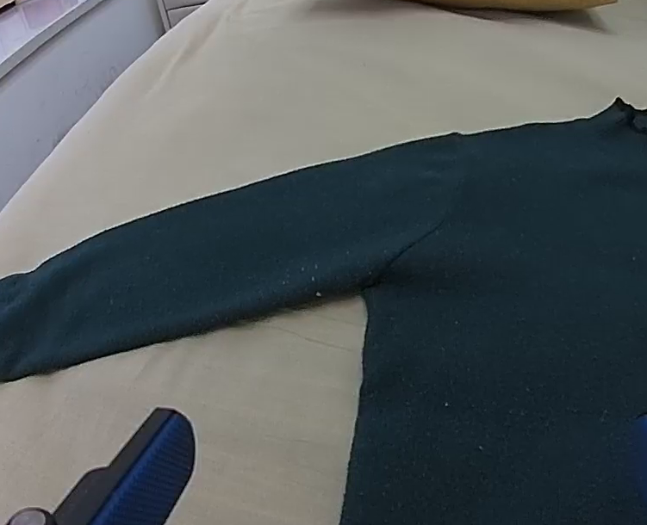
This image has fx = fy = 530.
(1) Quick one: depth of the spot at pixel (152, 379)? Roughly is fine. Say it as you would aloud.
Solution: Twenty-nine centimetres.
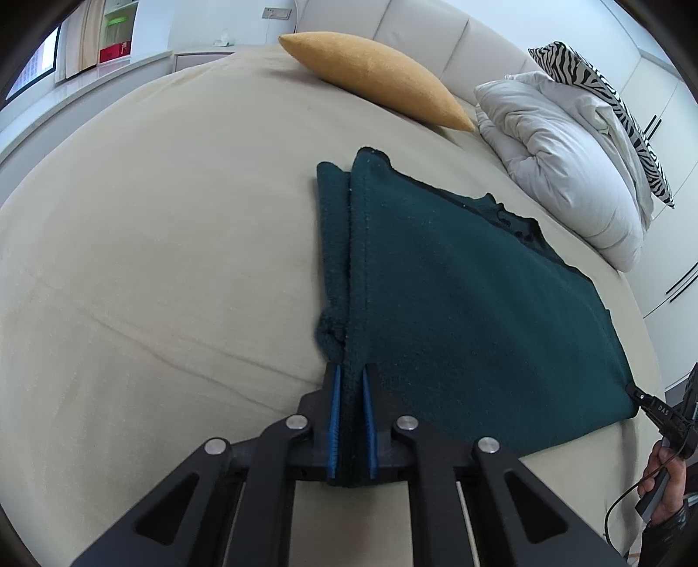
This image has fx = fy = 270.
(2) Quick one: depth of the spot at pixel (453, 461)? Roughly is fine. Say it as you would aloud.
Solution: Six centimetres.
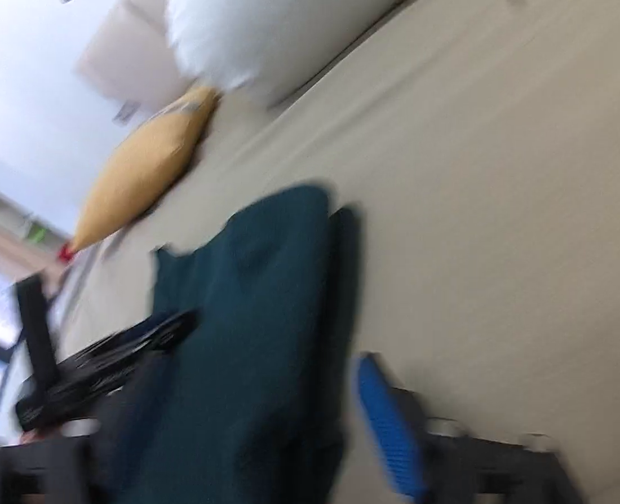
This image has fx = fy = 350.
(3) Quick one: depth of the spot at pixel (107, 220)? Roughly is fine. Say it as you would aloud.
Solution: Sixty-seven centimetres.
